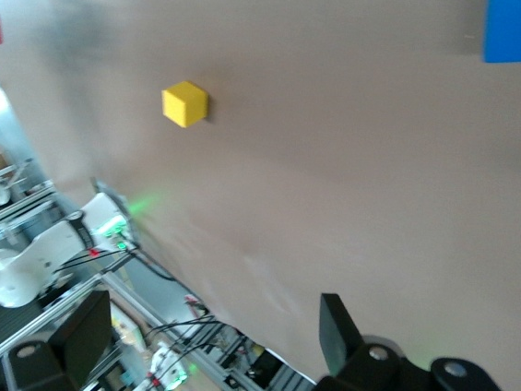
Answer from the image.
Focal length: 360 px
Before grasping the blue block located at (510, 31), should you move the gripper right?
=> Yes
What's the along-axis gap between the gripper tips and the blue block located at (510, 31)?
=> 3.7 inches
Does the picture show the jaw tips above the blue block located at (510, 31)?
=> No
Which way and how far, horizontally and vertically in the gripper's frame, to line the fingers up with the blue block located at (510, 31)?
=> Right by 7.7 inches; up by 5.7 inches
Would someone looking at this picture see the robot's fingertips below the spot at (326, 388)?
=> No
